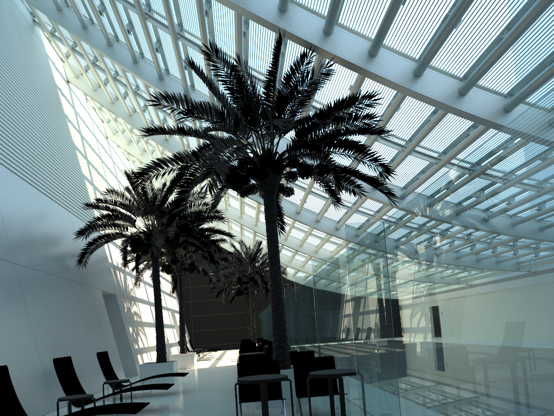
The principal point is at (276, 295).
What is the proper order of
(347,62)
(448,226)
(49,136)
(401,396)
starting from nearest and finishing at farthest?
(448,226), (401,396), (347,62), (49,136)

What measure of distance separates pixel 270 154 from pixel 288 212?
12.2m

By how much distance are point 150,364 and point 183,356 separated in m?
6.07

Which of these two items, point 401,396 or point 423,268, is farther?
point 401,396

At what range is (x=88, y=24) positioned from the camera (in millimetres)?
14964

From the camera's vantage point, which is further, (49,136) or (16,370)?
(49,136)

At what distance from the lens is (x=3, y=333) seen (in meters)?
8.83

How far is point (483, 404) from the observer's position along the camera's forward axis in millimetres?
3743

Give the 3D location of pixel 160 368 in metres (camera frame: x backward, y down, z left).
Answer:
(-13.95, 2.13, 3.45)

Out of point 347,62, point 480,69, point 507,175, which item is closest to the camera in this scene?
point 507,175

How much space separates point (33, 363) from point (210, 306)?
2960 cm

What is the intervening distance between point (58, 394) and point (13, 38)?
11677mm

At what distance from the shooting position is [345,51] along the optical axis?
909 centimetres

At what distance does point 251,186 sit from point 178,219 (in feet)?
15.1

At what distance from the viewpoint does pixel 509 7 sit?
29.6 m

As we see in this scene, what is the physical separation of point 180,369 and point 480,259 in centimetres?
1757

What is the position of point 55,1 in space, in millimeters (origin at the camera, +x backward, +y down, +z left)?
(-14519, -9039, 6803)

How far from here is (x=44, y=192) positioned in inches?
530

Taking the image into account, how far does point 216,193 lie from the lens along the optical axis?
36.2 feet

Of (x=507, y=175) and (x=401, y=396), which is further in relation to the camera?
(x=401, y=396)

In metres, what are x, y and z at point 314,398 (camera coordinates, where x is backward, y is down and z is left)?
(-9.14, 1.99, -0.73)

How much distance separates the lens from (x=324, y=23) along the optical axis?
9.10 m

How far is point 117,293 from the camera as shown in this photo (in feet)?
61.2
